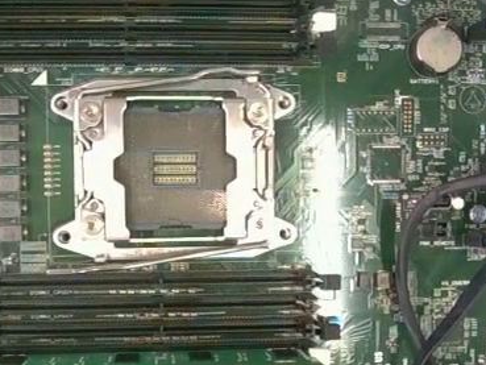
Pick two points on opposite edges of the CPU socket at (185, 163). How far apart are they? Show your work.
Physical size ≈ 8.4 cm
Opposite edges: (76, 165), (275, 163)
Size in pixels = √((275 − 76)² + (165 − 163)²) = 199 px
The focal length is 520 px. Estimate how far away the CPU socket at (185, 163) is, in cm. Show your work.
Distance = focal length × physical size ÷ size in pixels = 520 × 8.4 ÷ 199 = 21.9 cm
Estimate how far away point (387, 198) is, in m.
0.228
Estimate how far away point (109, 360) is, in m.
0.208
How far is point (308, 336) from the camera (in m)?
0.220
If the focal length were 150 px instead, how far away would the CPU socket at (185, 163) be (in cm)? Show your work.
Distance = focal length × physical size ÷ size in pixels = 150 × 8.4 ÷ 199 = 6.3 cm
